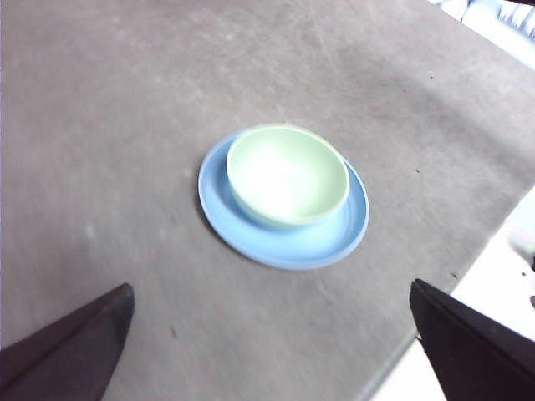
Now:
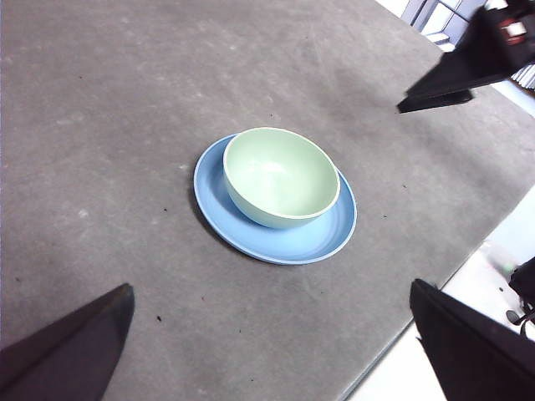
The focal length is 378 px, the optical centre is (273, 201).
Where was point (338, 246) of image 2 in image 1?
[351, 243]
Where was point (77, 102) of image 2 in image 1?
[74, 113]
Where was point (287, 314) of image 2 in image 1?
[302, 318]
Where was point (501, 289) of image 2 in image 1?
[523, 274]
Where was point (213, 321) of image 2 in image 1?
[228, 332]
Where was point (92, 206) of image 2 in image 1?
[98, 222]
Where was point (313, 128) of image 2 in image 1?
[318, 116]
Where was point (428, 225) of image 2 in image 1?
[444, 210]
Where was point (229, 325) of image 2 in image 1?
[244, 335]
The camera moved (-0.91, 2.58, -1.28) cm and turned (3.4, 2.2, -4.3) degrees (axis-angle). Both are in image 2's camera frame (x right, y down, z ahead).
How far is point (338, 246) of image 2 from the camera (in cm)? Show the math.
Match in image 1: (351, 243)
Lens distortion: small
Corrected for the turn = (351, 243) rotated by (-3.4, -2.2, 4.3) degrees = (332, 271)
Shift in y = 271 - 246 = 25 px
Pixels from centre = 271 - 201 = 70 px
Depth = (focal length * move down - pixels from centre * move ahead) / shift = (378 * 2.58 - 70 * (-1.28)) / 25 = (975.24 - (-89.6)) / 25 = 1064.84 / 25 = 42.6 cm
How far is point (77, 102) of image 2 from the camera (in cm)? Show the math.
Match in image 1: (74, 113)
Lens distortion: small
Corrected for the turn = (74, 113) rotated by (-3.4, -2.2, 4.3) degrees = (64, 120)
Shift in y = 120 - 102 = 18 px
Pixels from centre = 120 - 201 = -81 px
Depth = (focal length * move down - pixels from centre * move ahead) / shift = (378 * 2.58 - (-81) * (-1.28)) / 18 = (975.24 - 103.68) / 18 = 871.56 / 18 = 48.4 cm
